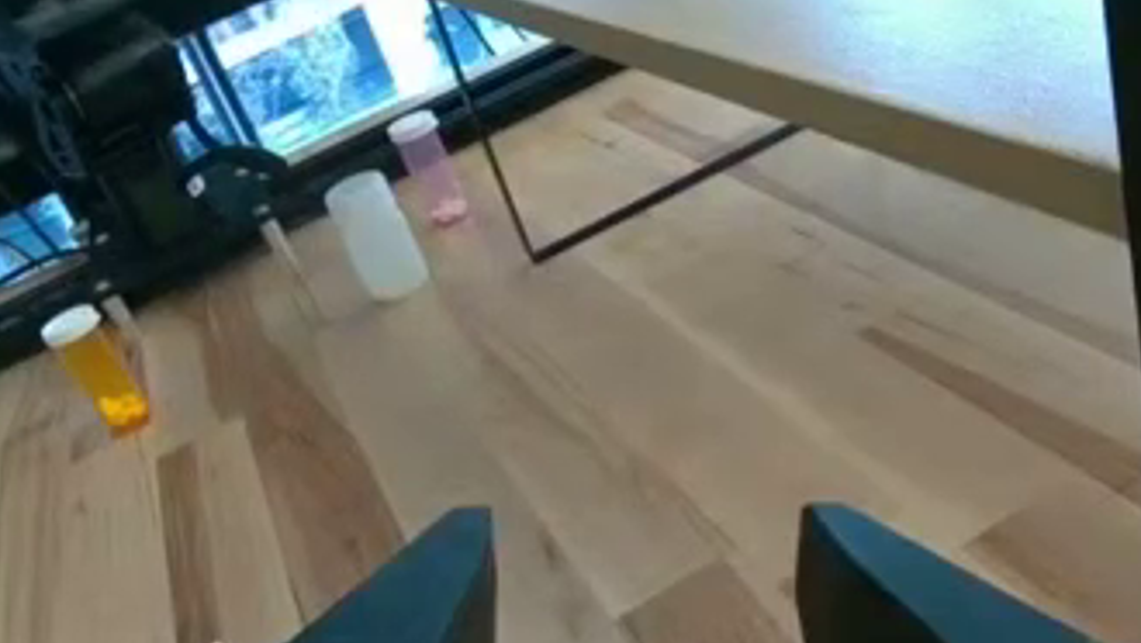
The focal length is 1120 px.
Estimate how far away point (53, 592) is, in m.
0.450
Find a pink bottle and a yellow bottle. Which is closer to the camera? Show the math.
Pink bottle: at (416, 136), depth ≈ 65.9 cm
Yellow bottle: at (77, 337), depth ≈ 54.1 cm
Depths: 54.1 < 65.9
Answer: yellow bottle
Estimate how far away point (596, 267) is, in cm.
52.1
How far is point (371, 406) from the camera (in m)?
0.489
